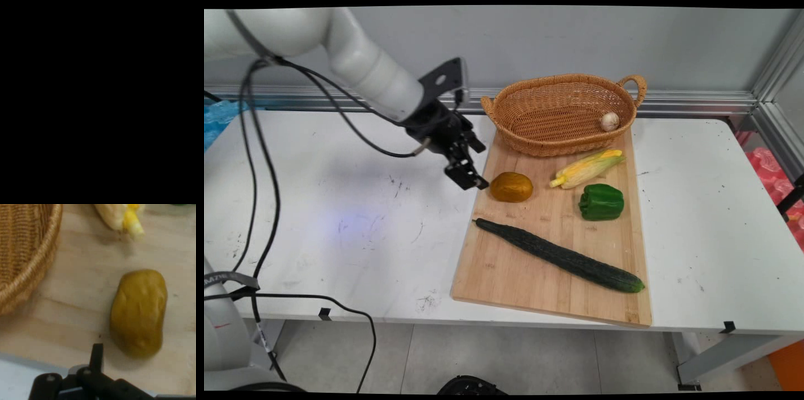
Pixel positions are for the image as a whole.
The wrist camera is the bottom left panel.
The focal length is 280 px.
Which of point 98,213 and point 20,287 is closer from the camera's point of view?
point 20,287

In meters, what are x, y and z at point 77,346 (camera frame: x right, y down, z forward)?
(-0.023, 0.048, 0.304)

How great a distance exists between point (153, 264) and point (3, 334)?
189 millimetres

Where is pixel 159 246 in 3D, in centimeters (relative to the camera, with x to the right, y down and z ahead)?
(7.3, -6.6, 32.4)

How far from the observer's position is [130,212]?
30.9cm

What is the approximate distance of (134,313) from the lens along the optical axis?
0.26 m

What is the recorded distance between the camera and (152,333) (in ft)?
0.83

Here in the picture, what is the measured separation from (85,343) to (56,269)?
3.90 inches

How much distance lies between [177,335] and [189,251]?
0.333ft

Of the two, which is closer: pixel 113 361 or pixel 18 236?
pixel 113 361

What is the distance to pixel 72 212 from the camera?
358 mm

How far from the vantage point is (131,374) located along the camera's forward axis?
285mm

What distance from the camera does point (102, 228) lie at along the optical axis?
0.34m

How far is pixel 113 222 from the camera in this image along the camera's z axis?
1.043ft

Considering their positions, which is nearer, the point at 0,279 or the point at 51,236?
the point at 51,236

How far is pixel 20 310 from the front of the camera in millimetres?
328

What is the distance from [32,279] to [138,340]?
0.12 metres
